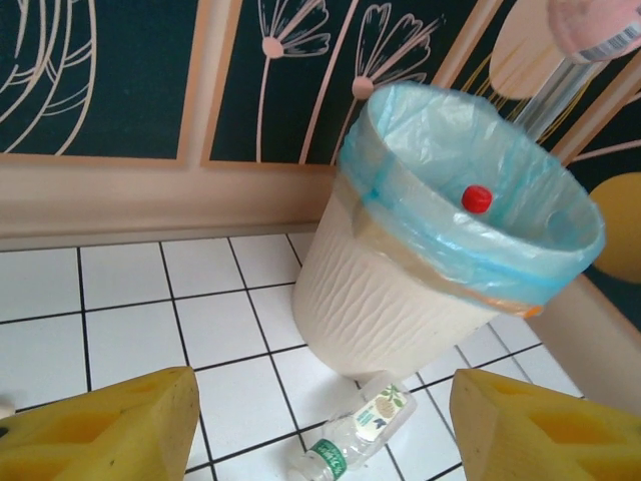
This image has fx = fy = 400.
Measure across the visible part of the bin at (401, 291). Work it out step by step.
Physical size ≈ 37.6 cm
Opposite edges: (311, 349), (524, 136)
Size in the image = √((524 − 311)² + (349 − 136)²) = 301 px
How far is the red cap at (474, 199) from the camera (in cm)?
41.3
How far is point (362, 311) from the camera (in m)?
0.425
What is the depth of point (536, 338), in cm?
70.5
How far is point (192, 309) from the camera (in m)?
0.504
